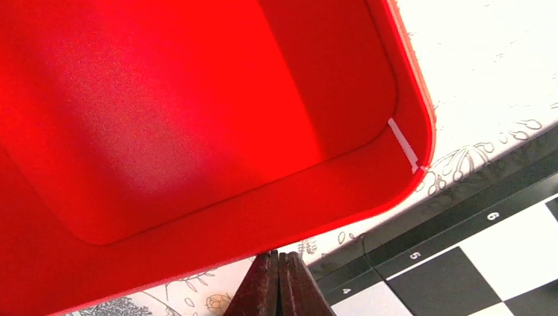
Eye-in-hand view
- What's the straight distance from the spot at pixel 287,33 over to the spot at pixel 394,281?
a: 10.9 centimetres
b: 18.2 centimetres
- a
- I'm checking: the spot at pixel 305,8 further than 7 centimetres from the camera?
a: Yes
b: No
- a
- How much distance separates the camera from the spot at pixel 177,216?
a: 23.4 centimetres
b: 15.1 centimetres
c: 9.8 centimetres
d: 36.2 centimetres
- b
